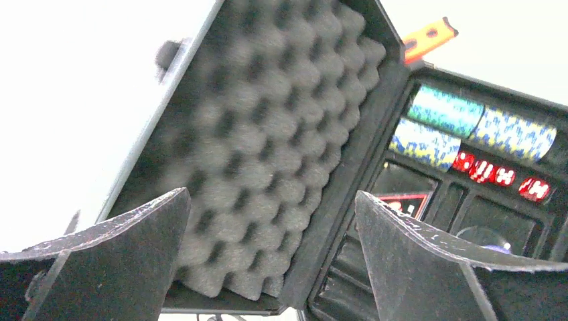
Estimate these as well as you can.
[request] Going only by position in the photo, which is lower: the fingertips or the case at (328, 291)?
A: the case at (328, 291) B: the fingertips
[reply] A
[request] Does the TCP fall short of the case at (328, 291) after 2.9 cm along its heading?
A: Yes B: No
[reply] B
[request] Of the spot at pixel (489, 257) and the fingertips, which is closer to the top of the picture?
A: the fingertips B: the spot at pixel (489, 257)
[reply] A
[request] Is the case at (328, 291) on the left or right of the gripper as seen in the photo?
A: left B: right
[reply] B
